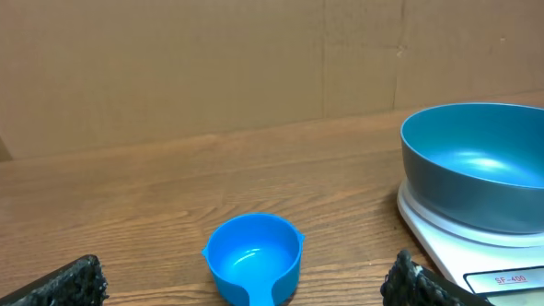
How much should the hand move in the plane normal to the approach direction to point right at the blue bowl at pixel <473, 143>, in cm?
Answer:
26.2 centimetres right, 5.7 centimetres down.
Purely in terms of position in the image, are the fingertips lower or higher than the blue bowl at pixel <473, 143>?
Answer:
Lower.
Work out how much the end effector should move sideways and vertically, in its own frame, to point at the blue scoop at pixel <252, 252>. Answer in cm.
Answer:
0.2 centimetres right, 14.6 centimetres down.
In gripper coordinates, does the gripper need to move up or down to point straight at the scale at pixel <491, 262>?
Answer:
Down.
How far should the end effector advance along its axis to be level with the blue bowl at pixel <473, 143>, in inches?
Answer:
10.0 inches.
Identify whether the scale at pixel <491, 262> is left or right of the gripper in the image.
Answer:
Right.
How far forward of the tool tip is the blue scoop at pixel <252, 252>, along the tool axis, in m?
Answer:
0.171 metres.
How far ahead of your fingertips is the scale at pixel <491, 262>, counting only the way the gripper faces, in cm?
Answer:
12.2 centimetres.
